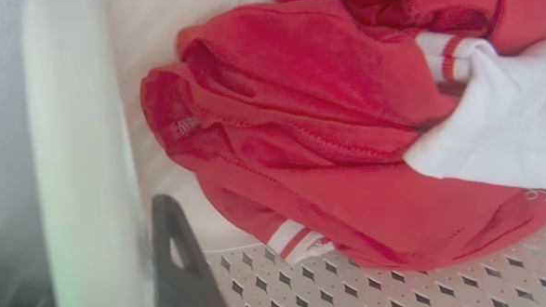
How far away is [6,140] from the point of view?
0.355 meters

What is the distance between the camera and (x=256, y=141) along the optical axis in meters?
0.228

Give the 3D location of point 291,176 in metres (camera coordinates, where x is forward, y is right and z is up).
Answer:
(0.227, 0.008, -0.011)

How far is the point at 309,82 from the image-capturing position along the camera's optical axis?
219 mm

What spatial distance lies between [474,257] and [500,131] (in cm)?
7.7

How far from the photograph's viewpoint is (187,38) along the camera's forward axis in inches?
8.99

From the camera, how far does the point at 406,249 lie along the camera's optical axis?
0.815ft

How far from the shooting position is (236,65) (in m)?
0.224

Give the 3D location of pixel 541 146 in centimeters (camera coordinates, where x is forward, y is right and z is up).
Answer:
(24.2, 11.8, 0.2)

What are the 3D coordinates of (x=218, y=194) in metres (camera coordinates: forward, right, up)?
(0.251, -0.029, -0.023)

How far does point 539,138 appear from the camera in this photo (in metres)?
0.240

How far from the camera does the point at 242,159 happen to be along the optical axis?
0.228 m

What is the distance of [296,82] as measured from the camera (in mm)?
219
